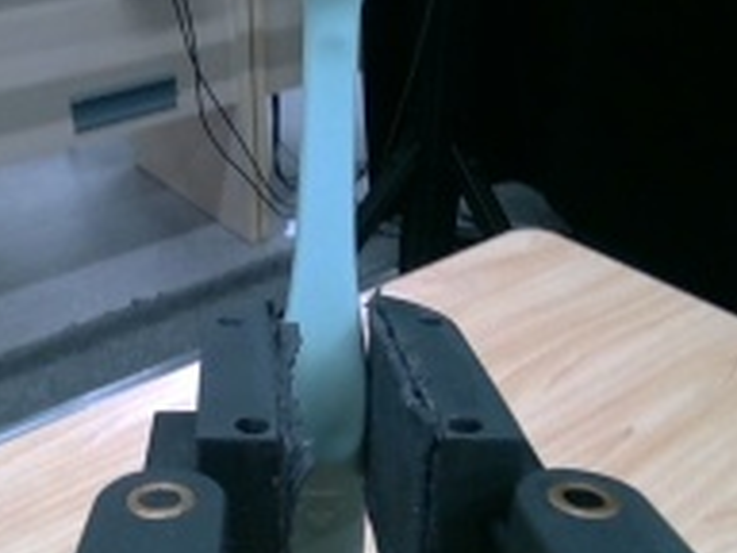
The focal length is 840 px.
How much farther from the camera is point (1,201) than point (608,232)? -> 0.47 m
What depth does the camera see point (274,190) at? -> 1.80 m
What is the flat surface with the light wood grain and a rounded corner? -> It is a table top.
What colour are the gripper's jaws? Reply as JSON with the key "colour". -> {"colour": "black"}
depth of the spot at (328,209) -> 0.10 m
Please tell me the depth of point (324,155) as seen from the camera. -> 0.10 m
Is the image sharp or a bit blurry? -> The image is a bit blurry and lacks fine detail.
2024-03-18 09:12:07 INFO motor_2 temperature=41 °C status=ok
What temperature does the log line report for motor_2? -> The log line reports 41 °C for motor_2.
